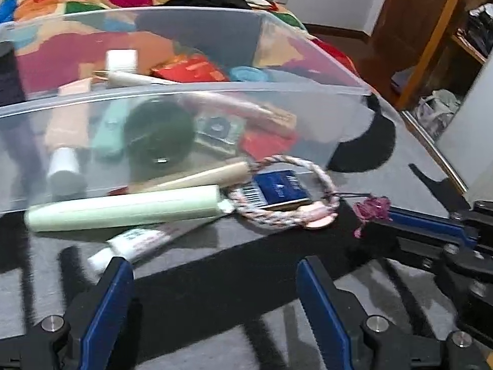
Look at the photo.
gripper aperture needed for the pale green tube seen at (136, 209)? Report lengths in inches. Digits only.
0.6
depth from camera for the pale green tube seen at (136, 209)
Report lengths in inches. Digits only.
5.7
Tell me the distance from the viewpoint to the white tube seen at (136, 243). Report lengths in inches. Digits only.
5.7
